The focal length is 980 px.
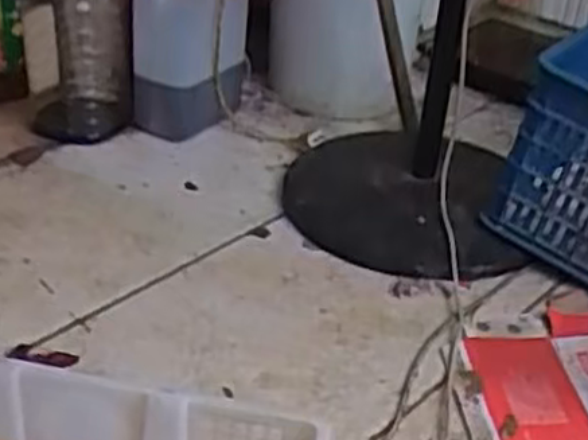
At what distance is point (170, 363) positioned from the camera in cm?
118.5

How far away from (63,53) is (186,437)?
2.811 feet

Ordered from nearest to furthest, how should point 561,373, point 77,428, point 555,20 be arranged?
point 77,428 → point 561,373 → point 555,20

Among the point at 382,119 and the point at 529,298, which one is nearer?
the point at 529,298

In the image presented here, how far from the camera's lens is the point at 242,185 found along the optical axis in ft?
4.874

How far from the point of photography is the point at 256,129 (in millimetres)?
1630

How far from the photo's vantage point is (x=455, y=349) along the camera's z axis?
47.61 inches

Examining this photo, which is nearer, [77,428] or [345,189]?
[77,428]

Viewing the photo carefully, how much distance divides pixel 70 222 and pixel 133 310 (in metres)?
0.208

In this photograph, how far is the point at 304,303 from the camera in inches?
50.02

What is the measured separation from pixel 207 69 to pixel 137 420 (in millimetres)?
733

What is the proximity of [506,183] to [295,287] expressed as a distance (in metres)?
0.334

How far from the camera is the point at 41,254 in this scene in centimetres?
130.6

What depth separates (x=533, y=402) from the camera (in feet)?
3.746

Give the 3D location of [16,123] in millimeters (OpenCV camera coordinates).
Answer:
(-452, -157, 1604)

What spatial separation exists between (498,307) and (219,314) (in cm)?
37.3

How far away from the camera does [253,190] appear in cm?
148.3

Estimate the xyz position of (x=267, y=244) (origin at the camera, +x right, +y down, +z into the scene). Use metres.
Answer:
(-0.038, 0.035, 1.377)

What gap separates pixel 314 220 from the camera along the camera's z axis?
1.407m

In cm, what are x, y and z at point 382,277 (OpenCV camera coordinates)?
(12.1, 7.9, 132.7)

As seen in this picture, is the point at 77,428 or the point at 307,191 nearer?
the point at 77,428

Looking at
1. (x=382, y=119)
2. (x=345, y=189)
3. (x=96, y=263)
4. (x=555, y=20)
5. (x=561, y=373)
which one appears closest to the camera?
(x=561, y=373)

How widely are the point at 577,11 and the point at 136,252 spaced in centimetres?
147.9
